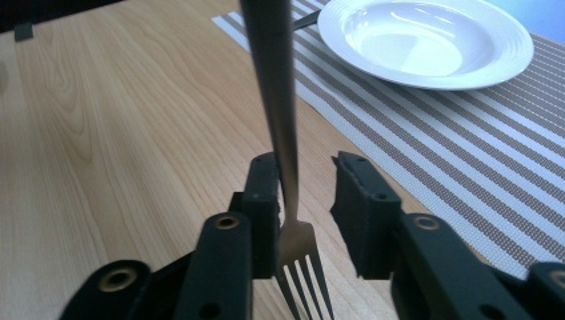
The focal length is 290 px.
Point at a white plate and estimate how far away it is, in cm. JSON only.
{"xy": [444, 44], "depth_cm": 32.9}
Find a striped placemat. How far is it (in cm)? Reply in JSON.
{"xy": [468, 146], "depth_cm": 24.7}
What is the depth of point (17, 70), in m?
0.34
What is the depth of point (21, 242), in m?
0.21
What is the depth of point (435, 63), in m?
0.31
